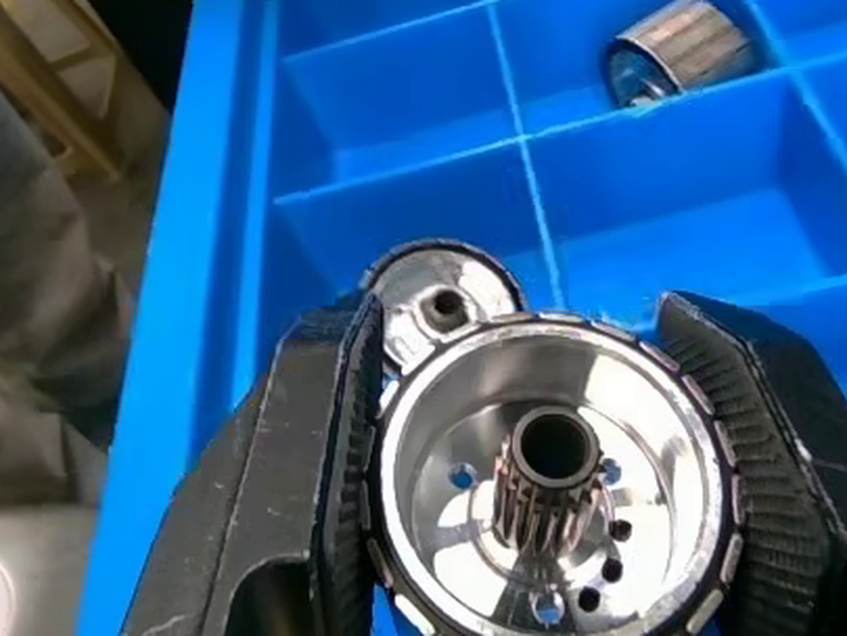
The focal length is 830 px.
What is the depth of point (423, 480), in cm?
8.2
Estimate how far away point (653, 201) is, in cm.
18.5
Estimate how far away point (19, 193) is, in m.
0.697
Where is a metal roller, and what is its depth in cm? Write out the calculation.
Location: (551, 521)
Edge pixels: (389, 594), (713, 423)
Span in pixels = sqrt((713 - 389)^2 + (594 - 423)^2) = 366 px
True span: about 3.3 cm
Distance from the camera = focal length * true span / span in pixels = 830 * 3.3 / 366 = 7.5 cm
